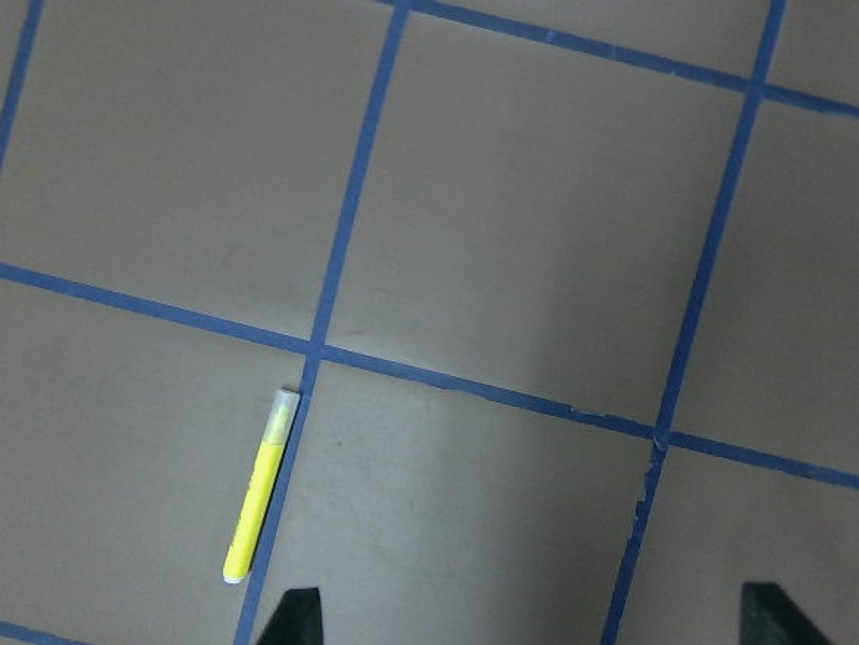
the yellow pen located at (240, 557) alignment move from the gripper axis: 166 millimetres left, 105 millimetres down
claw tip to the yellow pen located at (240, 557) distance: 338 millimetres
